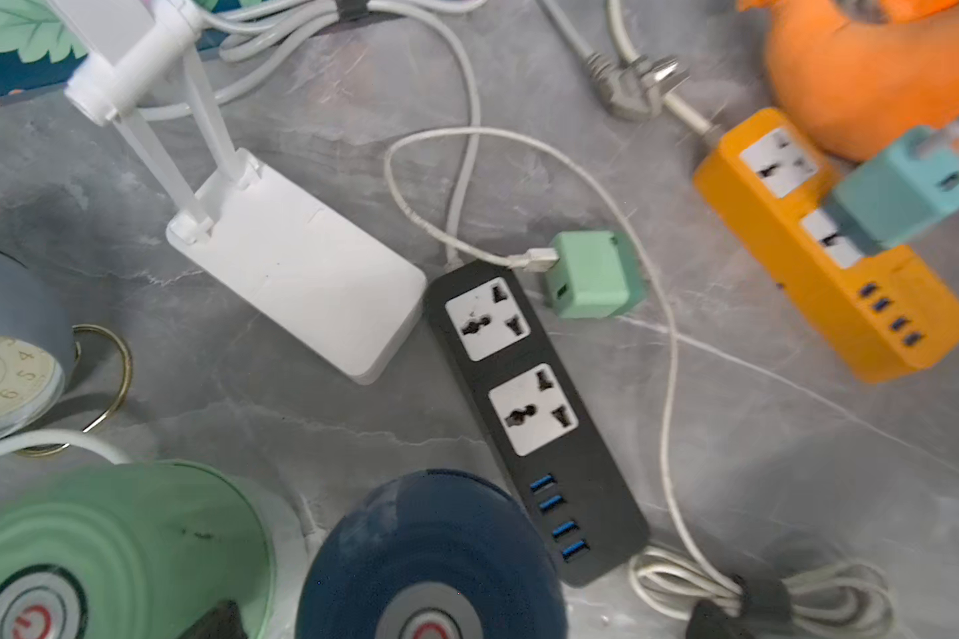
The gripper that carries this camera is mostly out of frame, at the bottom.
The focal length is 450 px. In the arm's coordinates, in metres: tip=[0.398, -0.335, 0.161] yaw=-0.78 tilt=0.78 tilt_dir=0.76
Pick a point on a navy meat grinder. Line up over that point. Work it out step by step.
Navy meat grinder: at (429, 623)
Spot straight below the gripper: (470, 600)
Offset right in the image ≈ -0.011 m
Offset up in the image ≈ -0.005 m
Image right, in the arm's axes = (cos(yaw), sin(yaw)) = (cos(-0.78), sin(-0.78)) = (0.711, -0.703)
Image up, in the arm's axes = (-sin(yaw), cos(yaw)) = (0.703, 0.711)
Move = offset right × image right + offset up × image up = -0.011 × (0.711, -0.703) + (-0.005) × (0.703, 0.711) = (-0.011, 0.004) m
New position = tip + move = (0.398, -0.335) + (-0.011, 0.004) = (0.387, -0.331) m
Length of the move = √((-0.011)² + 0.004²) = 0.012 m
Lined up before the move (within 0.02 m)? 0.012 < 0.02, so yes
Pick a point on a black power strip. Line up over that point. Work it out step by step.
Black power strip: at (535, 417)
Spot straight below the gripper: (470, 600)
Offset right in the image ≈ 0.034 m
Offset up in the image ≈ 0.065 m
Image right, in the arm's axes = (cos(yaw), sin(yaw)) = (cos(-0.78), sin(-0.78)) = (0.711, -0.703)
Image up, in the arm's axes = (-sin(yaw), cos(yaw)) = (0.703, 0.711)
Move = offset right × image right + offset up × image up = 0.034 × (0.711, -0.703) + 0.065 × (0.703, 0.711) = (0.070, 0.022) m
New position = tip + move = (0.398, -0.335) + (0.070, 0.022) = (0.468, -0.313) m
Length of the move = √(0.070² + 0.022²) = 0.073 m
Lined up before the move (within 0.02 m)? 0.073 ≥ 0.02, so no
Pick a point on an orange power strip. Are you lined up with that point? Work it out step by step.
Orange power strip: at (838, 300)
Spot straight below the gripper: (470, 600)
Offset right in the image ≈ 0.206 m
Offset up in the image ≈ 0.128 m
Image right, in the arm's axes = (cos(yaw), sin(yaw)) = (cos(-0.78), sin(-0.78)) = (0.711, -0.703)
Image up, in the arm's axes = (-sin(yaw), cos(yaw)) = (0.703, 0.711)
Move = offset right × image right + offset up × image up = 0.206 × (0.711, -0.703) + 0.128 × (0.703, 0.711) = (0.236, -0.054) m
New position = tip + move = (0.398, -0.335) + (0.236, -0.054) = (0.634, -0.389) m
Length of the move = √(0.236² + (-0.054)²) = 0.242 m
Lined up (within 0.02 m)? 0.242 ≥ 0.02, so no
